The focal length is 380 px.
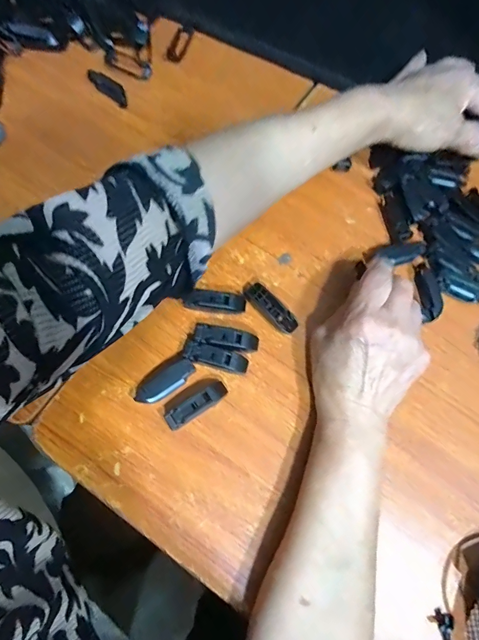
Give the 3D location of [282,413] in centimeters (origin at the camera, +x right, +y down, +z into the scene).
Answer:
(3.7, 8.1, 32.5)

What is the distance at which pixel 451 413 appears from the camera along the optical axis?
1.112 ft

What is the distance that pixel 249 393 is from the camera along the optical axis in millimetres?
329

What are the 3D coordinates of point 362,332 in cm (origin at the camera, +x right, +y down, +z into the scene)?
(9.0, 1.0, 28.3)

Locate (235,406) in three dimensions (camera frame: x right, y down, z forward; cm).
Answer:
(-0.4, 7.5, 32.5)

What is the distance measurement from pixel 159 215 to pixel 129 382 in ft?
0.51

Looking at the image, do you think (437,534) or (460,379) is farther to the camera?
(460,379)

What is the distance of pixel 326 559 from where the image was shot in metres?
0.25

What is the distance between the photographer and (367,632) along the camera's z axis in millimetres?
248

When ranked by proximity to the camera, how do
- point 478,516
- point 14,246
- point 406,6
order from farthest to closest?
1. point 406,6
2. point 478,516
3. point 14,246

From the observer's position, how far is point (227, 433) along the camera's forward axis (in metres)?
0.32

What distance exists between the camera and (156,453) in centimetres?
30.9

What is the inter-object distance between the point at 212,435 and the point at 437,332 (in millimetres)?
229

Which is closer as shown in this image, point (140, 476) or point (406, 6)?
point (140, 476)

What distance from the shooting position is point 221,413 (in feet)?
1.06

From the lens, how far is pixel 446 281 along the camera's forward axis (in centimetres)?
35.9

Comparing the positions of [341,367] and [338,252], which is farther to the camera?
[338,252]

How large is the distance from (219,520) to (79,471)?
0.393 feet

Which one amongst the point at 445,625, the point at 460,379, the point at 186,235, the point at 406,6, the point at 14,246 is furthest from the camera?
the point at 406,6

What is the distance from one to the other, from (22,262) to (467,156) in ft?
1.35

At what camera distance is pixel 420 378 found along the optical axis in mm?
346

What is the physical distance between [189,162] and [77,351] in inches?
5.20

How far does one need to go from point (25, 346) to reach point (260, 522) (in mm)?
228
